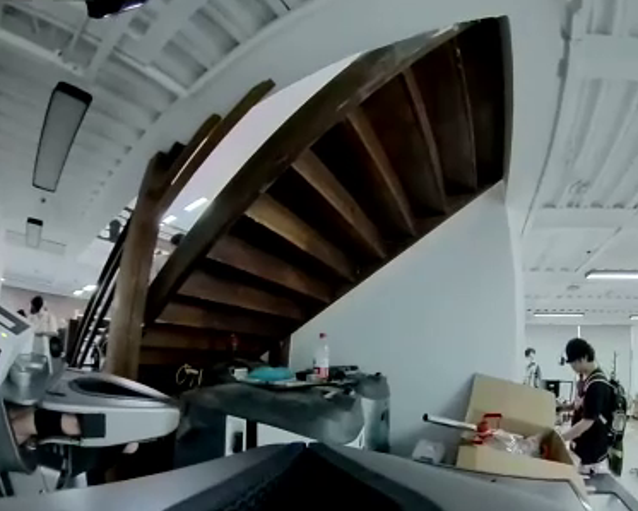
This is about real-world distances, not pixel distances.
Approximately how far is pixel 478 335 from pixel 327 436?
140.3 centimetres

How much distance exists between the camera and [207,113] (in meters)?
1.24

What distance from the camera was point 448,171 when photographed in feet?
5.26

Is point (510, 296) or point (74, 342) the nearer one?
point (510, 296)

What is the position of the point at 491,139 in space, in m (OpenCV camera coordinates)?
(1.067, -0.772, 1.453)

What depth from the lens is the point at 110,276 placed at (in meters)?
1.52

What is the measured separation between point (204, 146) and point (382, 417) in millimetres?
1744

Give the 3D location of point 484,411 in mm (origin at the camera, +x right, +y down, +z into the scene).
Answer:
(1032, 892, 1221)

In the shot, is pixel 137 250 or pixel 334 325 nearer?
pixel 137 250

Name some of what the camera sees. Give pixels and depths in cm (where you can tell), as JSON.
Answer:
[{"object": "person", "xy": [597, 393]}, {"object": "curved wooden staircase", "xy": [334, 164], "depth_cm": 124.5}, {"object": "bottle", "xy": [322, 354], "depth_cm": 99.4}]

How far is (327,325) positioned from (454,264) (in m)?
1.07

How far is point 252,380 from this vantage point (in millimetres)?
912

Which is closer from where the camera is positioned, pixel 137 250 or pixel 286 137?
pixel 286 137

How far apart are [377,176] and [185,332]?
1.55m

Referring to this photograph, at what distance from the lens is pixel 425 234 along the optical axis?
1.86 m

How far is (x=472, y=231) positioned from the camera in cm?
174.3

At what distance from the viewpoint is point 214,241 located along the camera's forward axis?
3.503ft

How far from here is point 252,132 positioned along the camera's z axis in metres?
1.18
